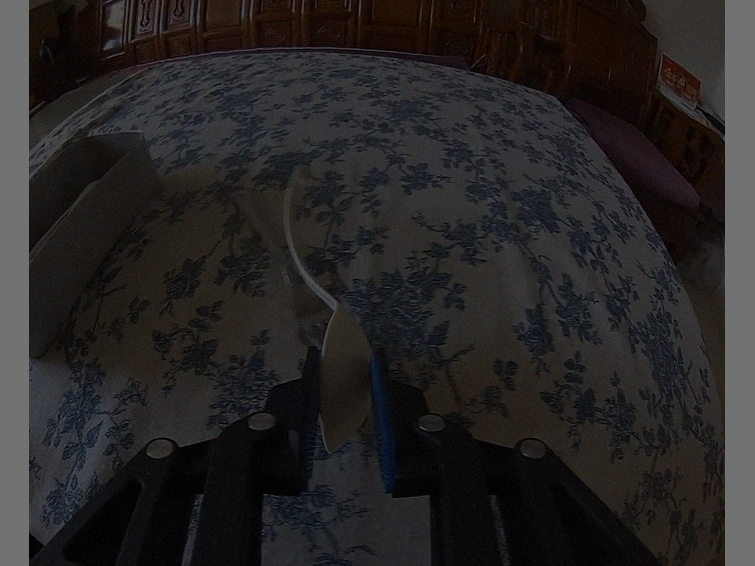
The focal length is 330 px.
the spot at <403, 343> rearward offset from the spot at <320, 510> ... 2 inches
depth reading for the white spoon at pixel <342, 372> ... 5 inches
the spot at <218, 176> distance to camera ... 10 inches
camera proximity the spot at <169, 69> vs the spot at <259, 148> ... The spot at <259, 148>
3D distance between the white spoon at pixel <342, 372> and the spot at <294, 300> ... 3 inches
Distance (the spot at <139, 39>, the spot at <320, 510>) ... 73 inches
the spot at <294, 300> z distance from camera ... 7 inches
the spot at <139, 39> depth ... 37 inches
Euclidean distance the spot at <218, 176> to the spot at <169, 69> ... 22 inches
